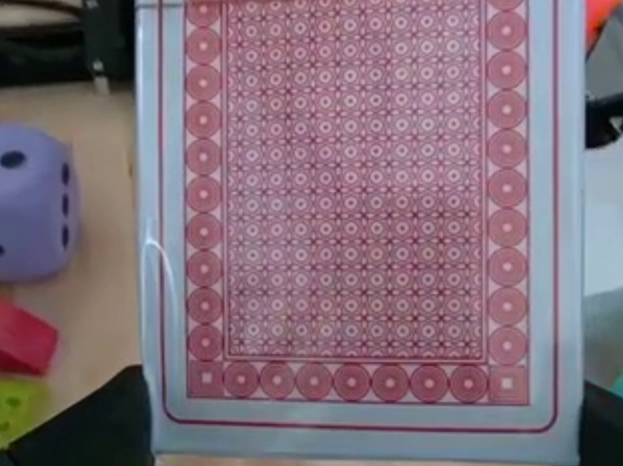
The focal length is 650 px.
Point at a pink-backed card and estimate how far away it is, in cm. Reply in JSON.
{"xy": [361, 75], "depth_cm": 9.9}
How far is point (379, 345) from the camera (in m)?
0.102
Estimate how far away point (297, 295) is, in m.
0.104
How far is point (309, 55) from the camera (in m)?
0.100
